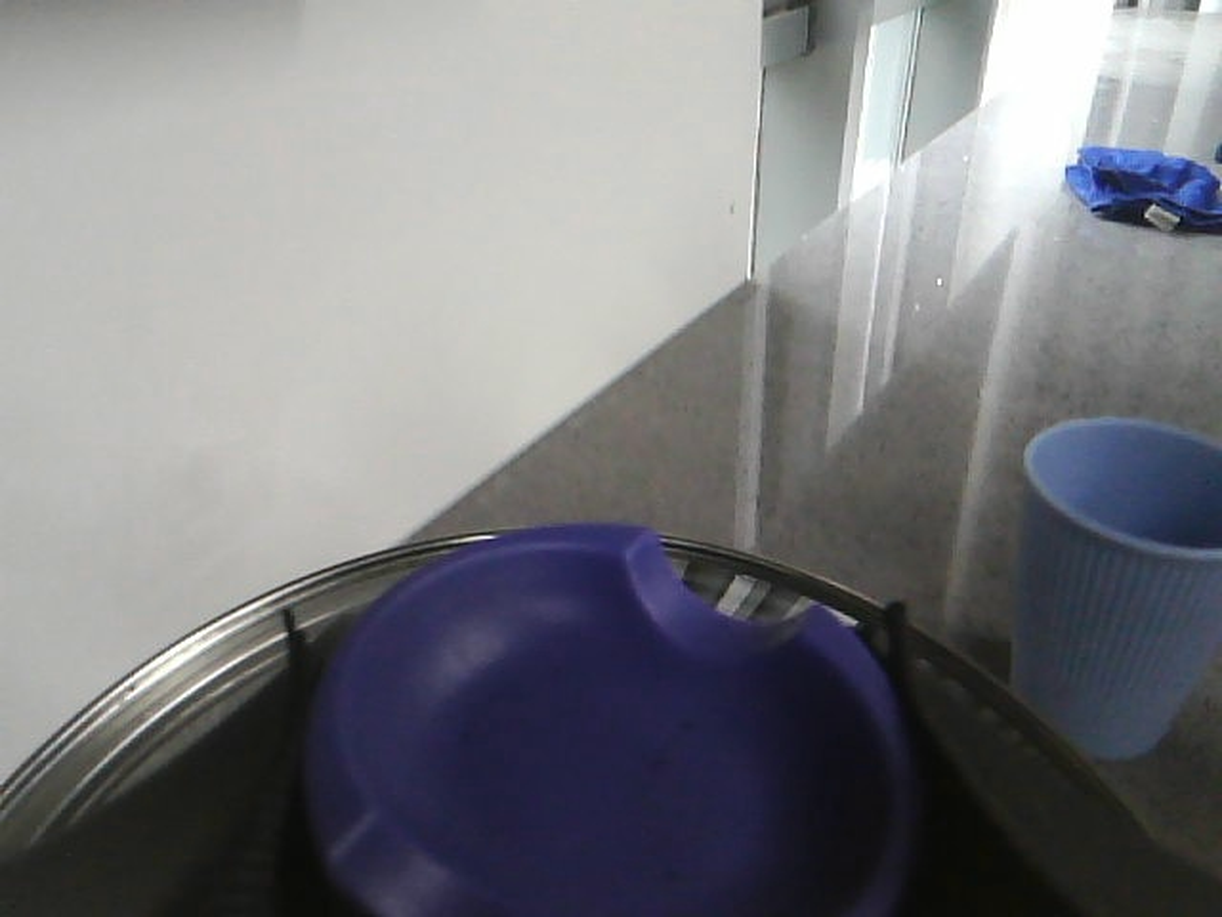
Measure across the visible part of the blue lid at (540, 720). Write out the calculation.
Actual size ~ 6.1 cm
Endpoints: (312, 720), (904, 720)
Apparent size = 904 - 312 = 592 px
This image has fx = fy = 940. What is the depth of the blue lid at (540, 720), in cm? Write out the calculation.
Depth = focal length * actual size / apparent size = 940 * 6.1 / 592 = 9.7 cm
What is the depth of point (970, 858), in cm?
9.0
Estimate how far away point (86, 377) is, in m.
0.31
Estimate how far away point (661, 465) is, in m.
0.54
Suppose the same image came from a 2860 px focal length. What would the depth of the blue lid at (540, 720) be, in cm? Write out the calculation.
Depth = focal length * actual size / apparent size = 2860 * 6.1 / 592 = 29.5 cm
